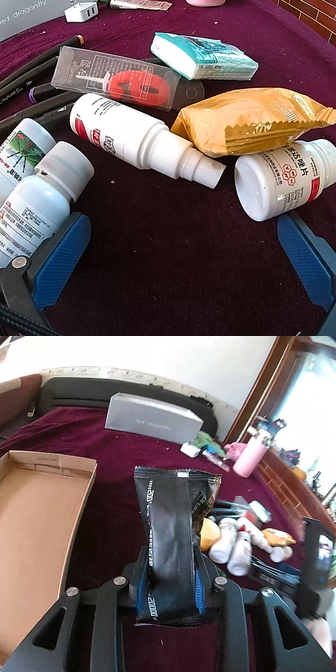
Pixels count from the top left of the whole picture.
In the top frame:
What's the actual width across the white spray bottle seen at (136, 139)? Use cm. I'd estimate 2.8 cm.
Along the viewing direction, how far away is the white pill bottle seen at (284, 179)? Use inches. That's 3.6 in.
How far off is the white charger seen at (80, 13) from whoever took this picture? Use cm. Somewhere near 26.8 cm.
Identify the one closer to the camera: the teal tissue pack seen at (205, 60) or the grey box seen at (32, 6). The teal tissue pack sits closer.
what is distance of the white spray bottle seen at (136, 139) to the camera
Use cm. Looks like 11.1 cm.
